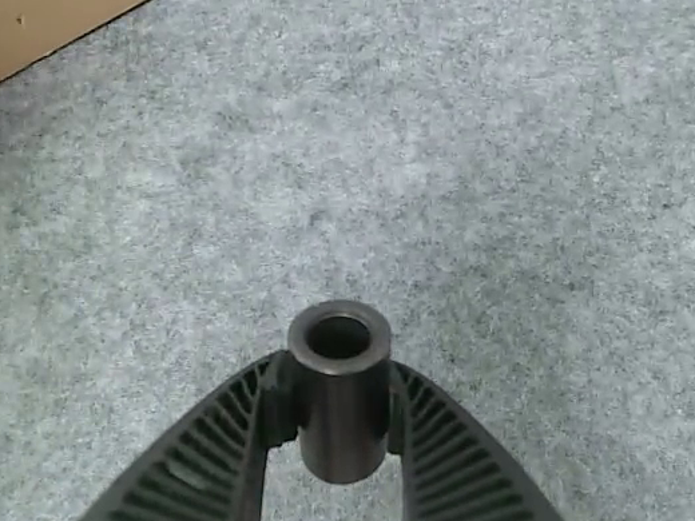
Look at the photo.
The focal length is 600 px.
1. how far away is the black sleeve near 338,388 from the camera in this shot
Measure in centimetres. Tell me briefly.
Along the camera's viewing axis, the black sleeve near 338,388 is 11.3 cm out.
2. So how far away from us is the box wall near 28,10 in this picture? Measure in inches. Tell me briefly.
The box wall near 28,10 sits 11.0 in from the camera.
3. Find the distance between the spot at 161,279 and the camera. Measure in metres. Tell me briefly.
Relative to the camera, the spot at 161,279 sits at a depth of 0.254 m.
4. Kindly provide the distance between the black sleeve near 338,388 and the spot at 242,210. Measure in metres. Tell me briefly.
The 3D distance between the black sleeve near 338,388 and the spot at 242,210 comes to 0.164 m.
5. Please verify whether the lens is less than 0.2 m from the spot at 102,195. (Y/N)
N.
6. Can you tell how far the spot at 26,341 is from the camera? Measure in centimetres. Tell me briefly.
The range from the camera to the spot at 26,341 is 24.9 cm.
